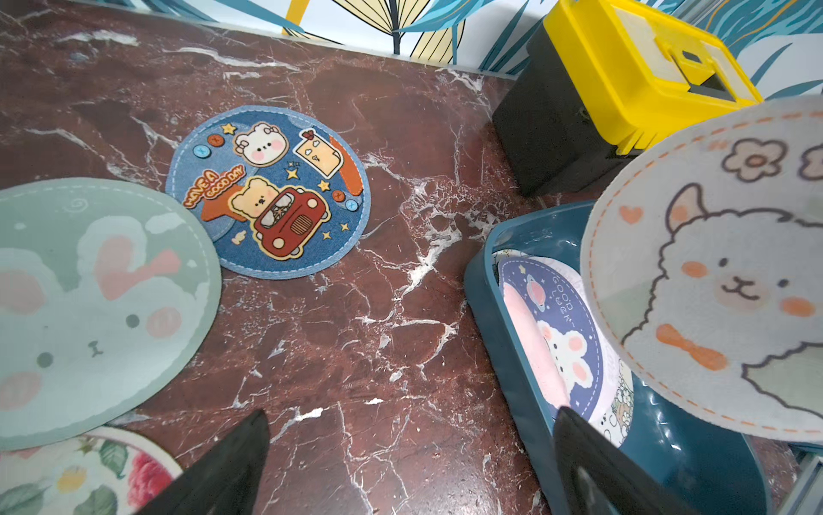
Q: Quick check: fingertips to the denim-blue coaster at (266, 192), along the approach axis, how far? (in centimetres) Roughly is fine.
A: It's 22 cm.
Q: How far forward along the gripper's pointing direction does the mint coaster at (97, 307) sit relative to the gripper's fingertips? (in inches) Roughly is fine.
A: Still 4 in.
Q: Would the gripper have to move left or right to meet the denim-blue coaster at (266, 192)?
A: For the denim-blue coaster at (266, 192), it's left.
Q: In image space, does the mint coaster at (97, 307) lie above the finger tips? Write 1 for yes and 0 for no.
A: 1.
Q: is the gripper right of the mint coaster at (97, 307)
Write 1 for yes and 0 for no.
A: 1
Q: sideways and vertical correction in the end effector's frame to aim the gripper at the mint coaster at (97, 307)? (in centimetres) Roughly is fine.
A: It's 22 cm left and 4 cm down in the gripper's frame.
